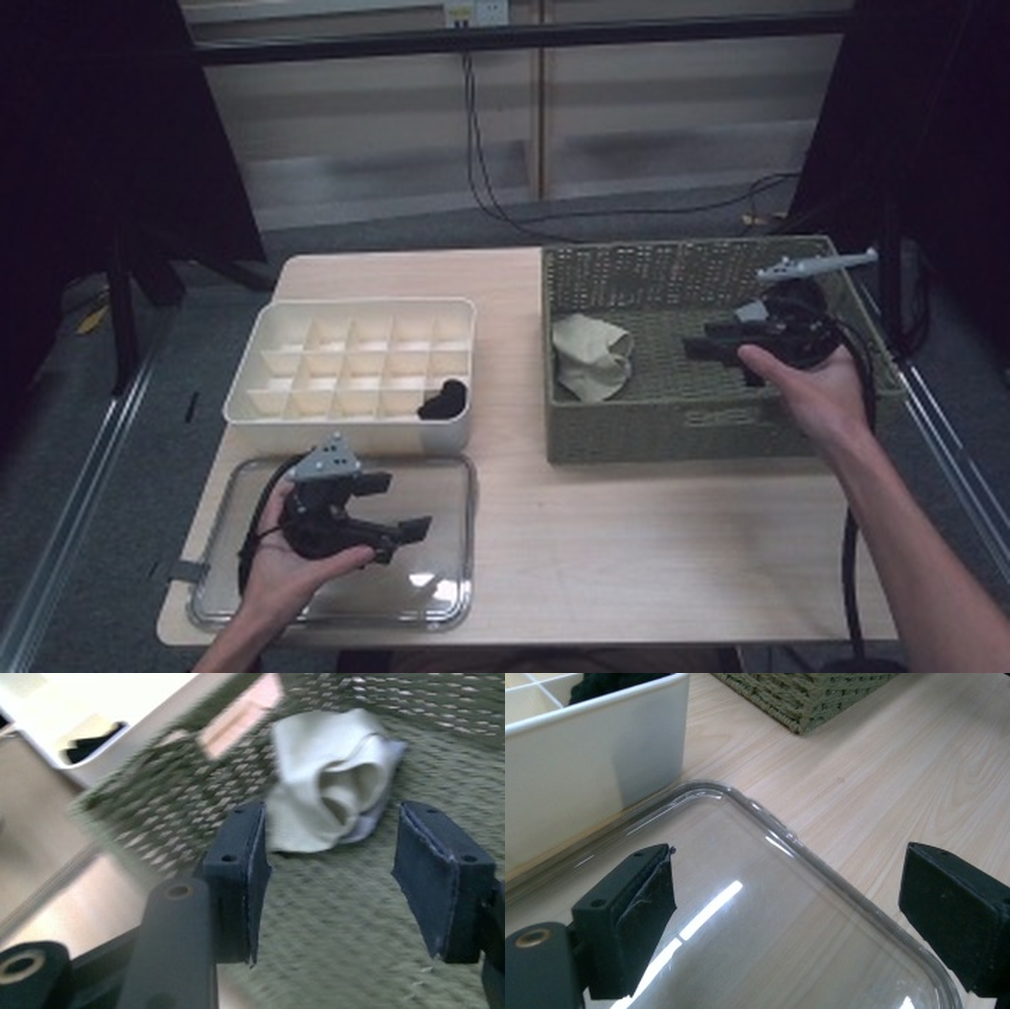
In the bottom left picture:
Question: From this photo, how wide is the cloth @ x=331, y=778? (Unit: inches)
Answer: Approx. 3.1 inches.

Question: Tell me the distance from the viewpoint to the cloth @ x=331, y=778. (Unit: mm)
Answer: Approx. 252 millimeters.

